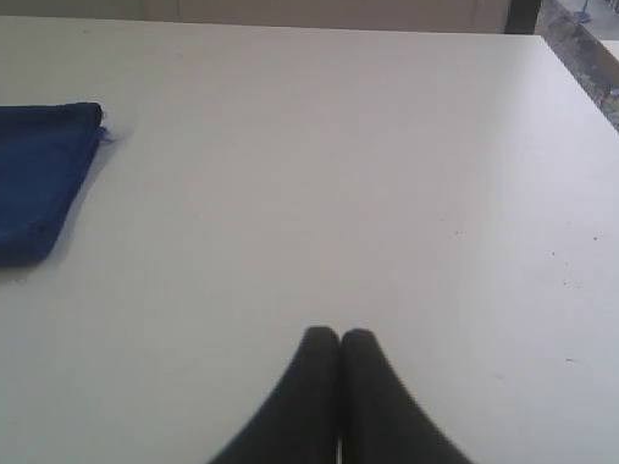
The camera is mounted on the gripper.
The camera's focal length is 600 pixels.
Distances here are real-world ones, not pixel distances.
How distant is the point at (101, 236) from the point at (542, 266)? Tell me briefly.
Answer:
They're about 27.6 cm apart.
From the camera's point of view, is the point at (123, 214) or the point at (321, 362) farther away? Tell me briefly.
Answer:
It would be the point at (123, 214).
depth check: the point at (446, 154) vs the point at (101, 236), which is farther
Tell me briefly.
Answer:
The farther one is the point at (446, 154).
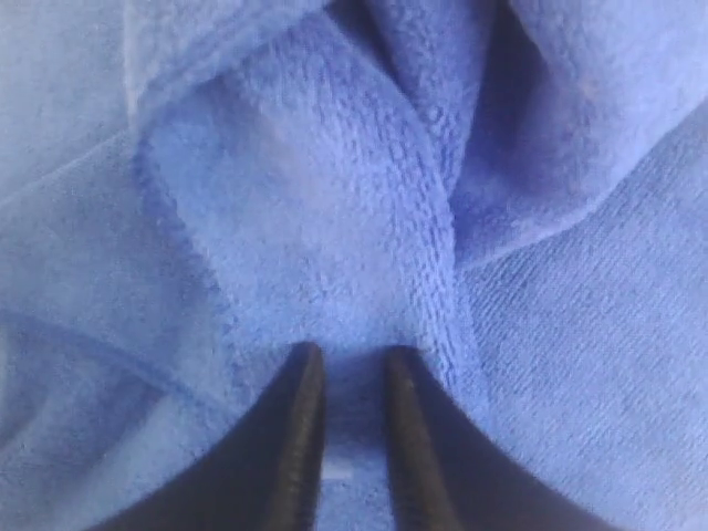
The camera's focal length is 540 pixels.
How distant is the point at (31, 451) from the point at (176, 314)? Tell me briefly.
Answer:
They're about 7.0 cm apart.
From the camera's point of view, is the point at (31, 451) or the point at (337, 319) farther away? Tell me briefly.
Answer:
It would be the point at (31, 451).
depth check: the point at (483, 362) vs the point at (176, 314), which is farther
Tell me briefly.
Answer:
The farther one is the point at (176, 314).
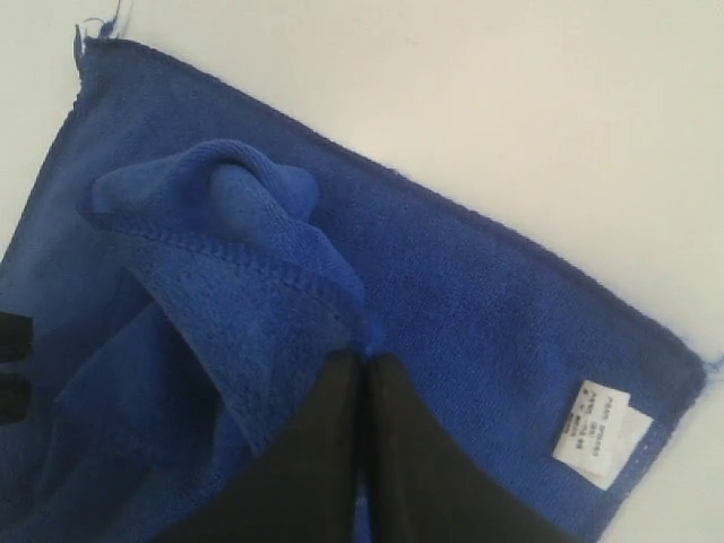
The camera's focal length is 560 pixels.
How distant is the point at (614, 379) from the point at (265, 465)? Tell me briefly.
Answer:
They're about 12.6 cm apart.
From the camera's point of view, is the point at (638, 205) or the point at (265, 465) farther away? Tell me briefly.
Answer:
It would be the point at (638, 205).
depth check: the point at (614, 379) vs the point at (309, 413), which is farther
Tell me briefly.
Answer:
The farther one is the point at (614, 379).
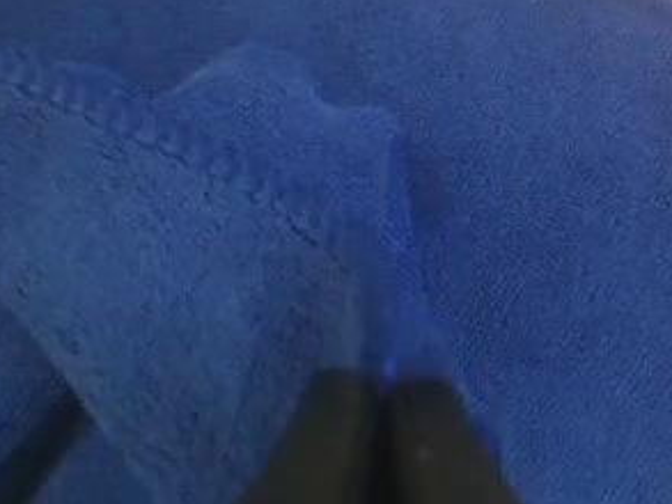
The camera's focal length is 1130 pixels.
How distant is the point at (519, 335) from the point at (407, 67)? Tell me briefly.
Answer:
They're about 5.1 cm apart.
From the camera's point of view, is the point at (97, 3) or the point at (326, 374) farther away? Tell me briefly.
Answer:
It would be the point at (97, 3).
